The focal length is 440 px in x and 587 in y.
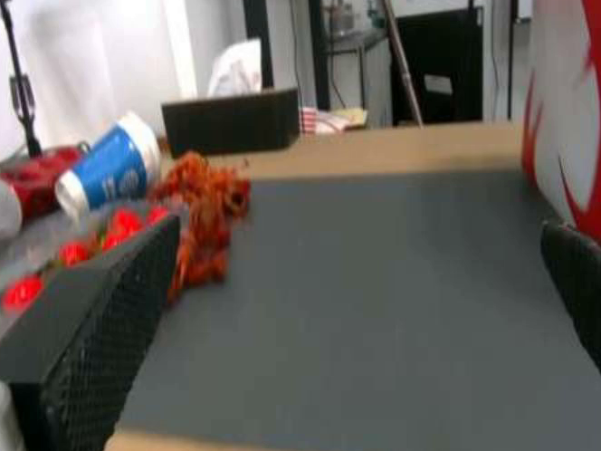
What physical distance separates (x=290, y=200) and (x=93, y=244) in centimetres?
22.2

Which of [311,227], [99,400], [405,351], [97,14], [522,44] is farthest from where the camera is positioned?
[522,44]

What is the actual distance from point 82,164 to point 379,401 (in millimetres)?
489

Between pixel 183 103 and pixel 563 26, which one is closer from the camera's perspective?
pixel 563 26

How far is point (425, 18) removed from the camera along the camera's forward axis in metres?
2.588

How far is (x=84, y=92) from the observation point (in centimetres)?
98.5

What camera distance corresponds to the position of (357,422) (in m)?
0.235

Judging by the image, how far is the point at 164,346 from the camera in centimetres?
32.3

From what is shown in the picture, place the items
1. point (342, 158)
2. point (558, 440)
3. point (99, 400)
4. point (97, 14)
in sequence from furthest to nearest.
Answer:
point (97, 14) > point (342, 158) > point (558, 440) > point (99, 400)

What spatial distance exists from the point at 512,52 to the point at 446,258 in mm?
2311

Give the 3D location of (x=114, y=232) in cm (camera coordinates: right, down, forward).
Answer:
(-18.1, 0.5, 43.6)

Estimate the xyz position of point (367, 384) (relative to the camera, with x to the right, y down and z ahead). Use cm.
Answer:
(3.9, 7.0, 25.7)

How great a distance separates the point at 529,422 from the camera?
214mm

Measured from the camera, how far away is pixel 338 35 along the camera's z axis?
1.870 meters

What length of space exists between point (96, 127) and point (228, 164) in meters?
0.434

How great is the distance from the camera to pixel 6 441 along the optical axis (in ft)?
0.210

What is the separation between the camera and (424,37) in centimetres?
261.6

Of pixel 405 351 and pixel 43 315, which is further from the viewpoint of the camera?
pixel 405 351

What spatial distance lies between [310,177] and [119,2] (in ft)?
1.660

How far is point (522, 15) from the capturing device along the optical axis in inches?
87.80

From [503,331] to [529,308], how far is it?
0.031 m

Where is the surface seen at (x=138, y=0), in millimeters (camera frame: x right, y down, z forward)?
(-304, -317, 828)

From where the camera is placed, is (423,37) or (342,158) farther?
(423,37)
